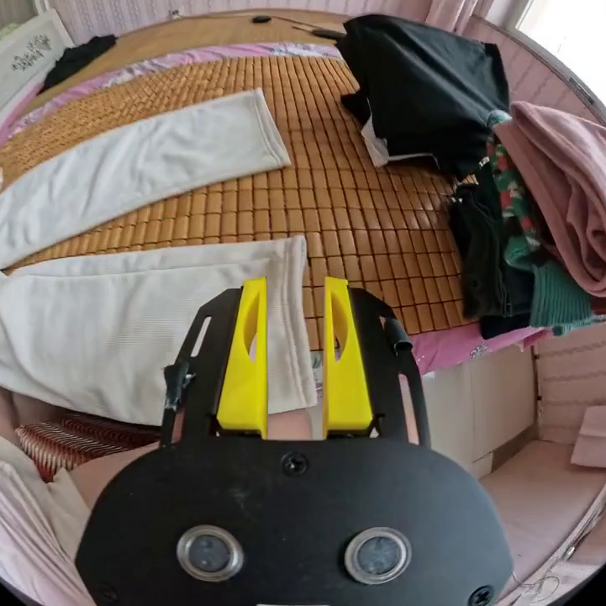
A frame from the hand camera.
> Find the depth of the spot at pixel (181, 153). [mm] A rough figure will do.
Approximately 359 mm
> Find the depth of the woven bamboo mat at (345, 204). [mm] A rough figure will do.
Approximately 372 mm
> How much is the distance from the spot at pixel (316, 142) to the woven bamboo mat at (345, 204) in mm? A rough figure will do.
Approximately 170 mm
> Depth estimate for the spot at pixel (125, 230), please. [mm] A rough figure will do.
Approximately 319 mm
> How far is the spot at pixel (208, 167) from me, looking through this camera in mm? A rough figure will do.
Approximately 355 mm
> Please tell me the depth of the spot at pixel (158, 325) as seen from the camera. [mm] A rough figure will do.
Approximately 290 mm
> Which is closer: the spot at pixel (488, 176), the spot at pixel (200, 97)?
The spot at pixel (488, 176)
